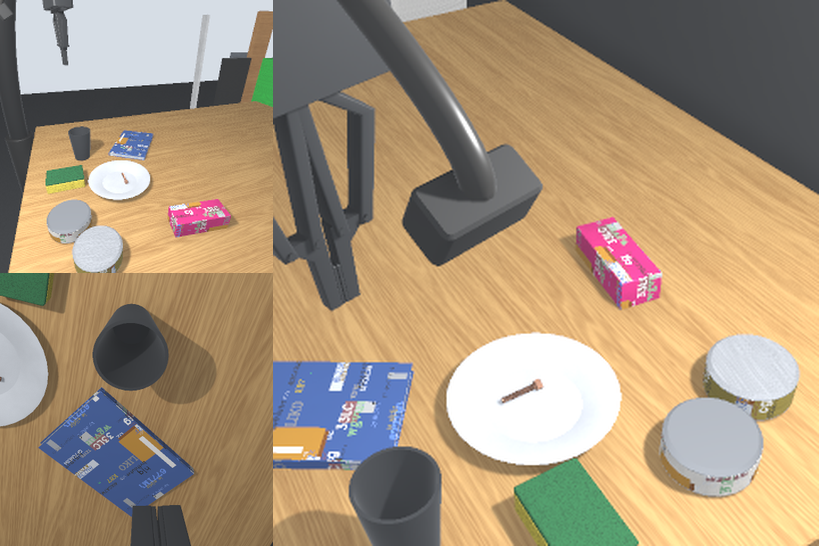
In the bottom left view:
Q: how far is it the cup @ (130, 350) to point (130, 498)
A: 223 millimetres
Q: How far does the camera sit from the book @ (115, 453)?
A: 459 millimetres
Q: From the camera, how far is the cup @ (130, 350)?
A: 380 millimetres
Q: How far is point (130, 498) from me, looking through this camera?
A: 498 millimetres
